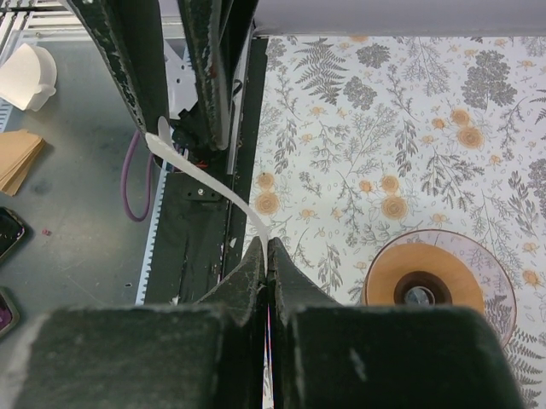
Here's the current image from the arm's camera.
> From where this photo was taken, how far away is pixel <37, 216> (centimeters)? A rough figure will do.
Somewhere near 58 cm.
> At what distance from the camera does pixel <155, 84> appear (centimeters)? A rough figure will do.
The camera is 12 cm from pixel <155, 84>.
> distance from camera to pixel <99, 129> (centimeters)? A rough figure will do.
It's roughly 63 cm from the lens.
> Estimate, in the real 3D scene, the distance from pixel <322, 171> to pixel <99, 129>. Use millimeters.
Approximately 426 mm.
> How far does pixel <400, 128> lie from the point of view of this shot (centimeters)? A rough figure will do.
It's 57 cm away.
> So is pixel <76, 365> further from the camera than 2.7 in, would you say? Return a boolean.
False
